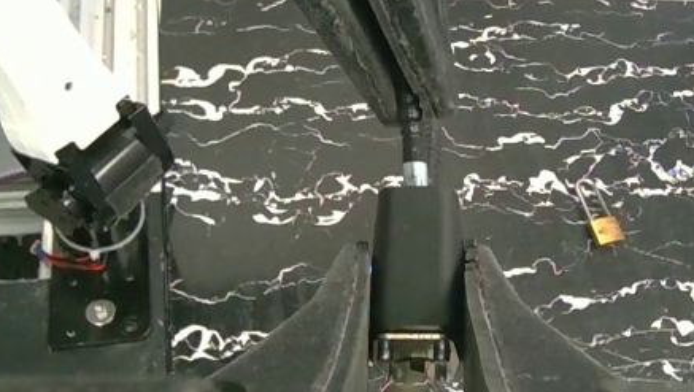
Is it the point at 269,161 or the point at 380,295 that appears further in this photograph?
the point at 269,161

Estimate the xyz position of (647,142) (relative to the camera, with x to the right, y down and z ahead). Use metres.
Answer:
(0.328, -0.059, 0.716)

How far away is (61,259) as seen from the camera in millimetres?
550

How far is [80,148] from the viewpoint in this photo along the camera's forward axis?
43.7cm

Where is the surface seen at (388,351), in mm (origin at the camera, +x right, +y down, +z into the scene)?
(8, 29, 128)

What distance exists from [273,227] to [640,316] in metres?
0.341

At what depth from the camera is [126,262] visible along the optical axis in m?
0.559

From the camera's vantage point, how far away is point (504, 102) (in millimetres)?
712

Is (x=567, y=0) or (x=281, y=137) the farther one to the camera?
(x=567, y=0)

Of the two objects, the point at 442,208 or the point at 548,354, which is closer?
the point at 548,354

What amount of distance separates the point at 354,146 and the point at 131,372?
0.271 meters

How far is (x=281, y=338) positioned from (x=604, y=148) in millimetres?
673

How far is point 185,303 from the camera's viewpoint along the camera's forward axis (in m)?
0.557

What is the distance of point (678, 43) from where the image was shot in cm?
80.6

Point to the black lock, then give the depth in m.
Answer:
(416,235), 0.133 m

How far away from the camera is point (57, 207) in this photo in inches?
18.13

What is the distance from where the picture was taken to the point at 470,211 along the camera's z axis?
0.637 metres

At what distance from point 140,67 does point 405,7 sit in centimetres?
56.9
